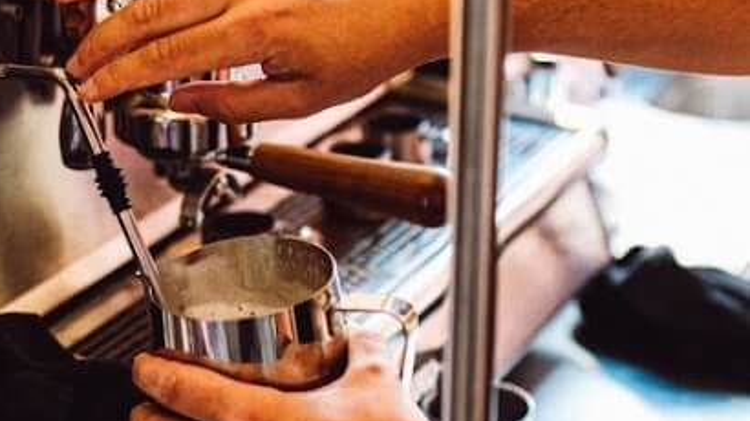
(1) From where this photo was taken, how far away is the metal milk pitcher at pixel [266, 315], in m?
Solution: around 1.45 meters
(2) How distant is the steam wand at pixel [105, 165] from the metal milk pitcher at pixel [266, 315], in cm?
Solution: around 15 centimeters
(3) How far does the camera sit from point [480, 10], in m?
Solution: around 1.07 meters
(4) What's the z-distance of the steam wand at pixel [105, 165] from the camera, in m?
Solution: around 1.55 meters
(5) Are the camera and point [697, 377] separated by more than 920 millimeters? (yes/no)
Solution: yes
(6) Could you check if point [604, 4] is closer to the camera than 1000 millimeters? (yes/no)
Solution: no
